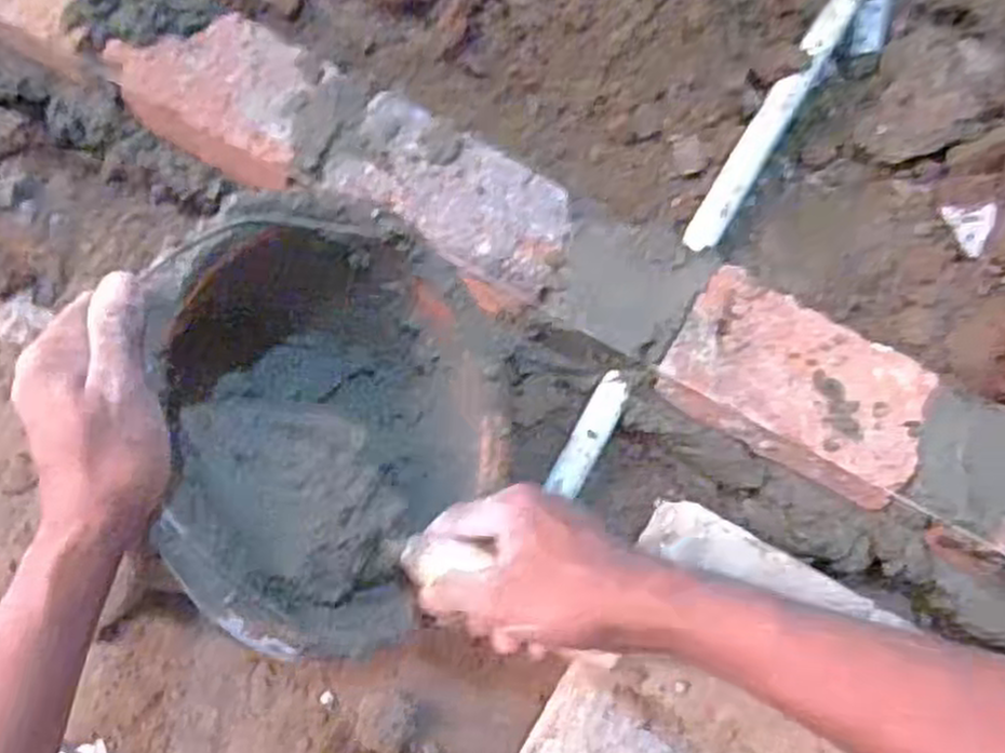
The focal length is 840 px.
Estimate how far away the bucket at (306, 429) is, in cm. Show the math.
Opposite edges: (320, 202), (323, 662)
Physical size ≈ 28.1 cm
Size in pixels = sqrt((323 - 320)^2 + (662 - 202)^2) = 460 px
Distance = focal length * physical size / size in pixels = 840 * 28.1 / 460 = 51.3 cm
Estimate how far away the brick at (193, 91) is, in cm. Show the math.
Opposite edges: (102, 54), (297, 172)
Physical size ≈ 18.4 cm
Size in pixels = sqrt((297 - 102)^2 + (172 - 54)^2) = 228 px
Distance = focal length * physical size / size in pixels = 840 * 18.4 / 228 = 67.8 cm
